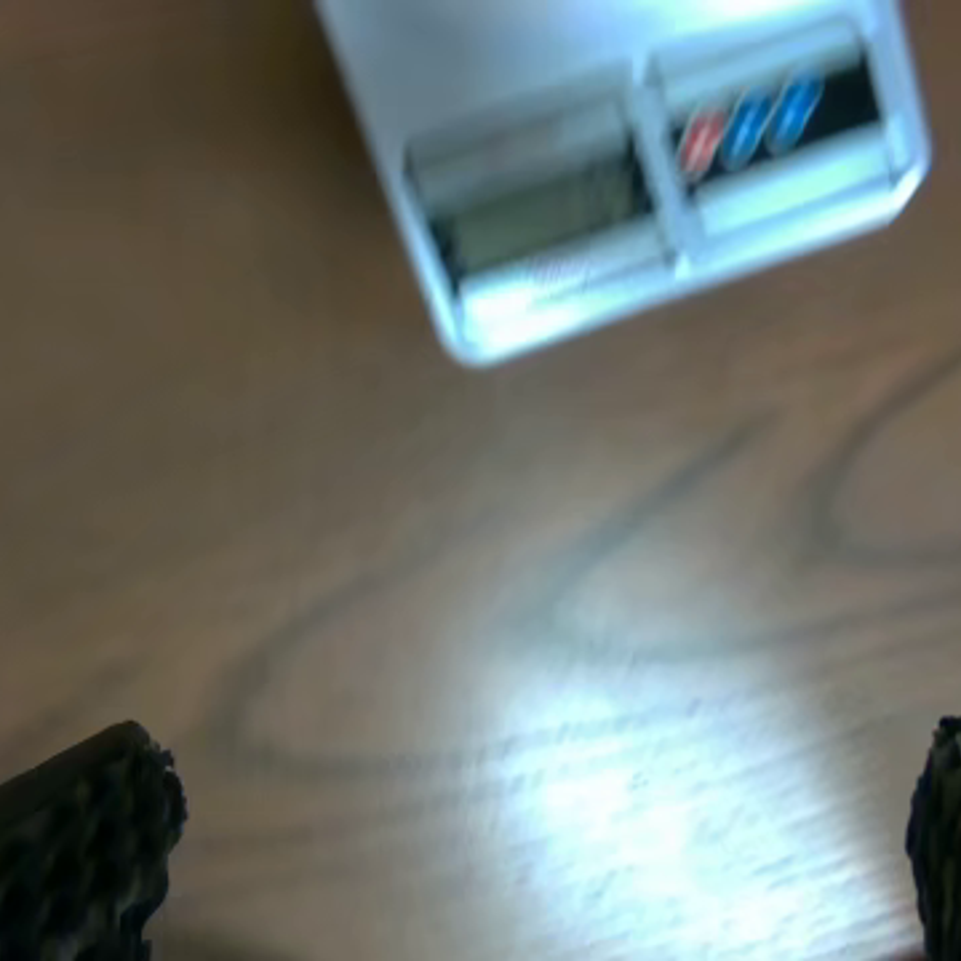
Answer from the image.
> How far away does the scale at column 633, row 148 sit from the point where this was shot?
Its depth is about 24.9 centimeters.
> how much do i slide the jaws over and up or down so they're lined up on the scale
That's 2.3 centimeters to the right and 4.9 centimeters up.
